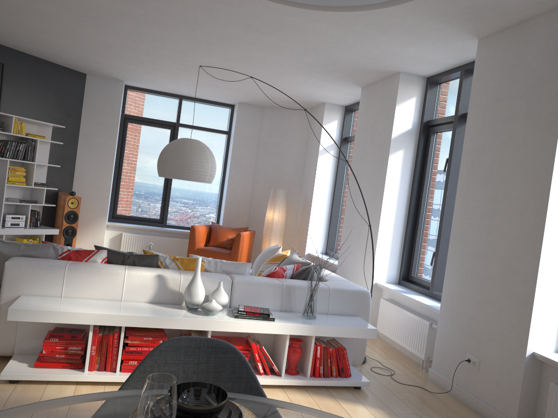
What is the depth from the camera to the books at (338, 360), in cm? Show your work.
Opposite edges: (331, 339), (342, 377)
Physical size parallel to the image plane ≈ 32.2 cm
Size in pixels = sqrt((342 - 331)^2 + (377 - 339)^2) = 40 px
Focal length ≈ 480 px
Depth = focal length * physical size / size in pixels = 480 * 32.2 / 40 = 386.4 cm
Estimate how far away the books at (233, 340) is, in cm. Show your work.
Opposite edges: (211, 337), (247, 340)
Physical size parallel to the image plane ≈ 27.3 cm
Size in pixels = sqrt((247 - 211)^2 + (340 - 337)^2) = 36 px
Depth = focal length * physical size / size in pixels = 480 * 27.3 / 36 = 364.0 cm
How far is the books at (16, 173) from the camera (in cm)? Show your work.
Opposite edges: (8, 172), (25, 174)
Physical size parallel to the image plane ≈ 24.6 cm
Size in pixels = sqrt((25 - 8)^2 + (174 - 172)^2) = 17 px
Depth = focal length * physical size / size in pixels = 480 * 24.6 / 17 = 694.6 cm
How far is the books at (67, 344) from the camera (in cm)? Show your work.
Opposite edges: (42, 343), (85, 344)
Physical size parallel to the image plane ≈ 29.8 cm
Size in pixels = sqrt((85 - 42)^2 + (344 - 343)^2) = 43 px
Depth = focal length * physical size / size in pixels = 480 * 29.8 / 43 = 332.7 cm
